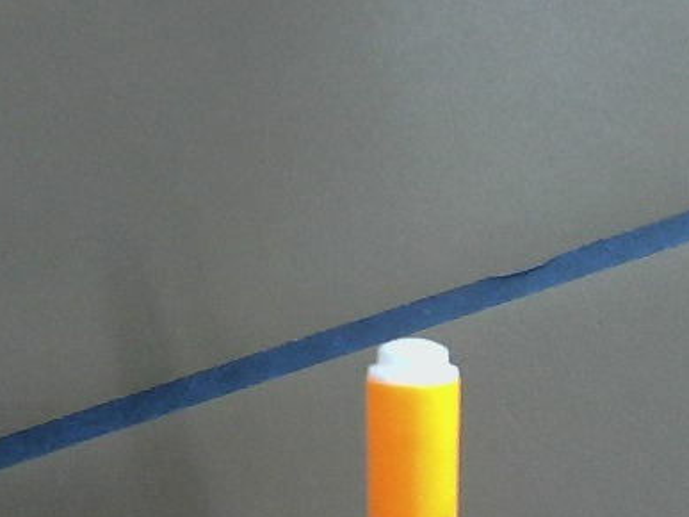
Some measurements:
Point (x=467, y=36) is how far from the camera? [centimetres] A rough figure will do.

30 cm.

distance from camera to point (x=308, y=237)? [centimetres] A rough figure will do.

29 cm.

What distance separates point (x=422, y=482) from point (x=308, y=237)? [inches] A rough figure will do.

7 in.

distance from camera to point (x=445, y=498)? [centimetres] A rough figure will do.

13 cm.

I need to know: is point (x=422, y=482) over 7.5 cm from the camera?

Yes.

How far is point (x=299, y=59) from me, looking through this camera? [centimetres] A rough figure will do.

30 cm.

